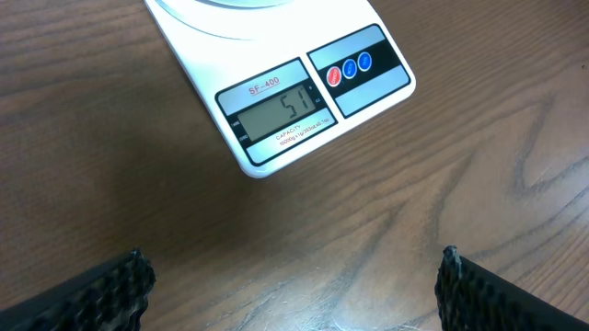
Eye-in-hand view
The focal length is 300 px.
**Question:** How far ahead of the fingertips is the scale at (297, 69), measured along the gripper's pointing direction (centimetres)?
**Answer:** 14.8 centimetres

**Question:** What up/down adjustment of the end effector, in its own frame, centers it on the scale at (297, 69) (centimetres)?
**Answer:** up: 4.1 centimetres

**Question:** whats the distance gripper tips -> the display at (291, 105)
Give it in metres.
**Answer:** 0.132 metres

